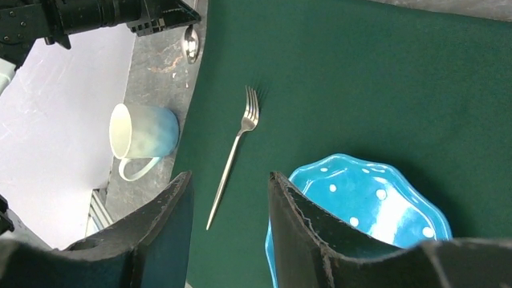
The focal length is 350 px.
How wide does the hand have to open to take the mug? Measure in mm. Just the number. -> 110
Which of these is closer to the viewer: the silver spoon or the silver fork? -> silver fork
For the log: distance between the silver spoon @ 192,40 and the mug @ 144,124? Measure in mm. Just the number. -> 153
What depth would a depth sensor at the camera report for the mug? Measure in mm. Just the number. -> 540
